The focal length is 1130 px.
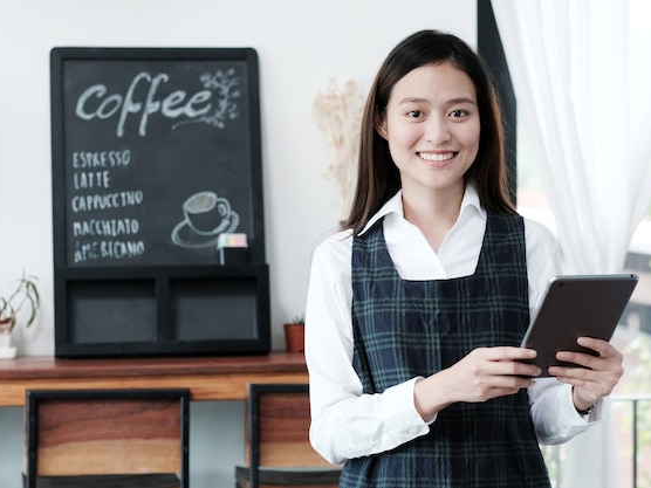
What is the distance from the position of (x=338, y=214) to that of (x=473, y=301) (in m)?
2.09

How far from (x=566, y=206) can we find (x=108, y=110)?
1.48 metres

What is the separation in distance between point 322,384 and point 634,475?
2.56 meters

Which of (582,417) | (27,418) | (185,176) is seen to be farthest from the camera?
(185,176)

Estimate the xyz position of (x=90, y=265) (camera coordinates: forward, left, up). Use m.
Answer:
(3.57, 0.74, -0.07)

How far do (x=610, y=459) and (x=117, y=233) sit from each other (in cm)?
165

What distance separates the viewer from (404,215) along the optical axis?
1688 millimetres

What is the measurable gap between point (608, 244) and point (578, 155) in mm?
289

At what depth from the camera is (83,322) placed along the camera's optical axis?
11.7 feet

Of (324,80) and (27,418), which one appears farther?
(324,80)

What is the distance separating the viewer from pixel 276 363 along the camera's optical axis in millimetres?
3211

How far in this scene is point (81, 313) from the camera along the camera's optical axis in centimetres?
356

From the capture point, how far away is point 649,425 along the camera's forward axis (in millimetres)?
4488

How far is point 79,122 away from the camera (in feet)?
11.8

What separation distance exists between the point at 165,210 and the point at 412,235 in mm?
2041

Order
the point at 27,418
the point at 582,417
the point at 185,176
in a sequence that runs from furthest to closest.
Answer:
the point at 185,176 > the point at 27,418 > the point at 582,417

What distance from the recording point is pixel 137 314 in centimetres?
357

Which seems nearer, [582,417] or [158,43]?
[582,417]

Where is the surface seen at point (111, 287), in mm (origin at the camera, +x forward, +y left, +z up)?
(3576, 675, -137)

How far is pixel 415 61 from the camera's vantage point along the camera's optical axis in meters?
1.64

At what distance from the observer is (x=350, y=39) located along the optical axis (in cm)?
370

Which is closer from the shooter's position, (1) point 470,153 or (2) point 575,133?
(1) point 470,153

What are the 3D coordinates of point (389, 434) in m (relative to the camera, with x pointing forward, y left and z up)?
(1.51, -0.09, -0.26)
